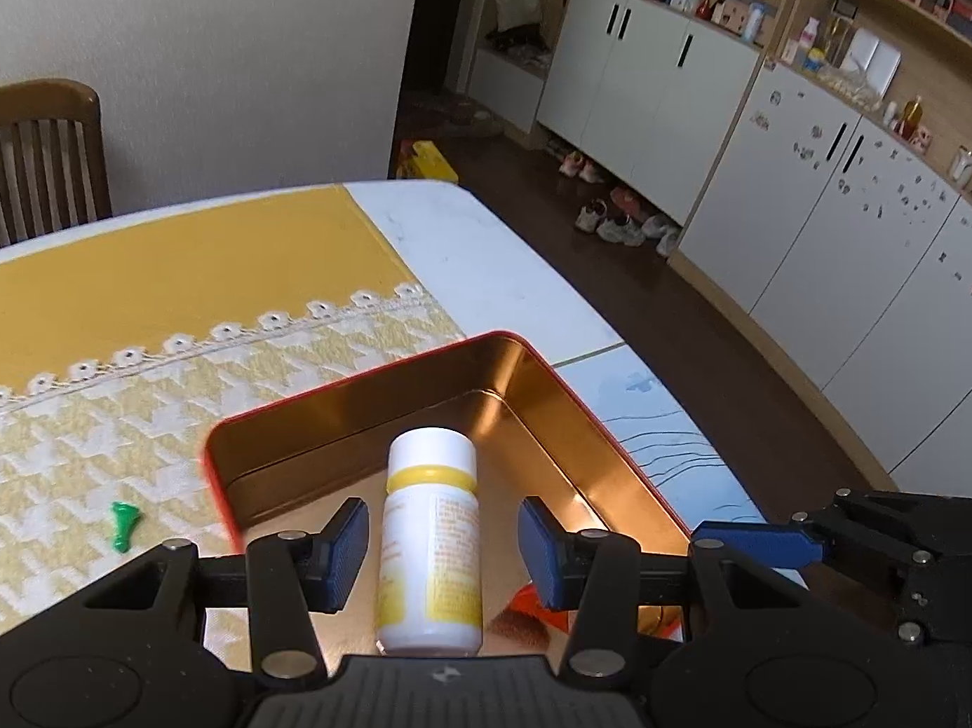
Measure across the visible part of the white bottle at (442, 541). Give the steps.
Physical size ≈ 4.3 cm
Endpoints: (382, 541), (480, 541)
Size in pixels = 480 - 382 = 98 px
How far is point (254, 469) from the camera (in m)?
0.26
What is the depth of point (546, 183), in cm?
228.8
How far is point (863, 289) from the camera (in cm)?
128.4
